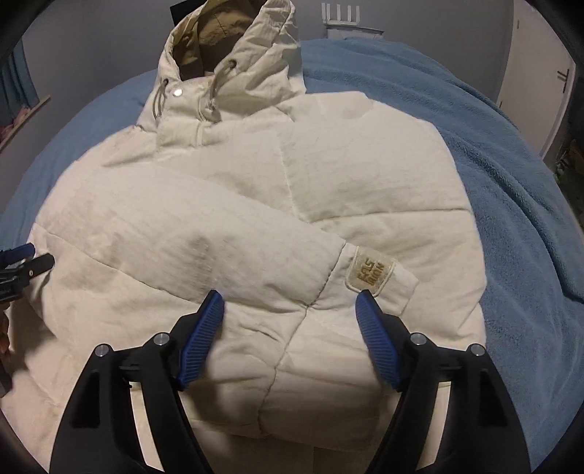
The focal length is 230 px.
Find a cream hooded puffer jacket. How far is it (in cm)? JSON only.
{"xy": [260, 191], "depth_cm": 14.1}
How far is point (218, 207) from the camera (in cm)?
12.8
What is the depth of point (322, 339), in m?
0.10
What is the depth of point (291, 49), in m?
0.22
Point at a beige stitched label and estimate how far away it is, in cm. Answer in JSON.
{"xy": [369, 272], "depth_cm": 11.0}
